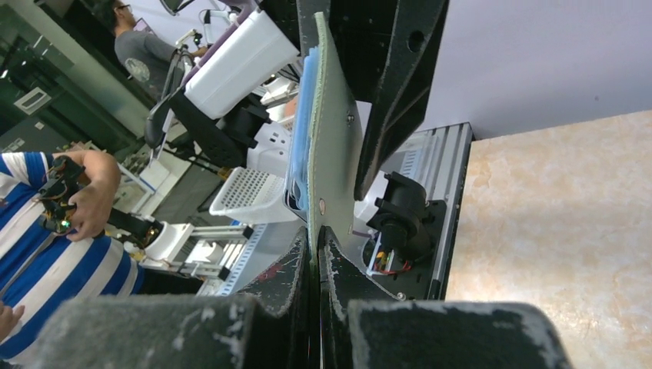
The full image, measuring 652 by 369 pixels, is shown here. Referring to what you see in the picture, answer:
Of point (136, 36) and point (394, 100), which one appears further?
point (136, 36)

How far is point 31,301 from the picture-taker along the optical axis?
806 mm

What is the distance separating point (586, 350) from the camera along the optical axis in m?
0.35

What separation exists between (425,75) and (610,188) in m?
0.43

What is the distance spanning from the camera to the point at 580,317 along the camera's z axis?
37.5cm

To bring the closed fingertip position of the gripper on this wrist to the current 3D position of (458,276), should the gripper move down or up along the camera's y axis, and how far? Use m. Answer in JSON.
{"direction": "down", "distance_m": 0.112}

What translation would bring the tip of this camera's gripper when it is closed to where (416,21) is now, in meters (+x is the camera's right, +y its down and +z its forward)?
(0.046, -0.097, 0.004)

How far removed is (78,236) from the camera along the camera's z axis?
0.88 meters

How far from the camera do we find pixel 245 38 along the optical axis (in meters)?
0.32

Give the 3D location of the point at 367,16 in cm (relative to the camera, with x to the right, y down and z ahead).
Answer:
(2.2, -8.9, 17.3)

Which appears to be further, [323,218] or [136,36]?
[136,36]

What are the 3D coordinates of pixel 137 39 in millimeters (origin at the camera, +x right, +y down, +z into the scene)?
(-1430, -1114, 2489)

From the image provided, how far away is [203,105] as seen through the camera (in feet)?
1.33

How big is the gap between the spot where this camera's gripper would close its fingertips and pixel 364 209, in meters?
0.32

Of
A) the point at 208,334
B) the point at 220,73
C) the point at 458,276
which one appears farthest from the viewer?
the point at 458,276

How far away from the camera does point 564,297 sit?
1.302 feet

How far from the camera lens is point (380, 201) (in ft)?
1.51

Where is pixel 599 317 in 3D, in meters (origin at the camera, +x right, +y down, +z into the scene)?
(0.304, 0.146, 0.366)

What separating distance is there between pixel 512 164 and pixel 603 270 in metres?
0.22

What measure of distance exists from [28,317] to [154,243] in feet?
1.04

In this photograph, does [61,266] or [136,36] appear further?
[136,36]

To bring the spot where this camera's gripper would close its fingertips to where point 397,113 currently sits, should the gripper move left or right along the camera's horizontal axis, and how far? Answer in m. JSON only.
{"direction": "right", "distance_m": 0.043}

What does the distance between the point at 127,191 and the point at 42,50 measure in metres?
2.04

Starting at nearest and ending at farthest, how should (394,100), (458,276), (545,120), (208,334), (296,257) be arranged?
(208,334), (296,257), (394,100), (458,276), (545,120)

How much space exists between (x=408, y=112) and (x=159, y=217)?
4.08 m

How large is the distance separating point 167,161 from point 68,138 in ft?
4.62

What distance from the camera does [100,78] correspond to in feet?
14.26
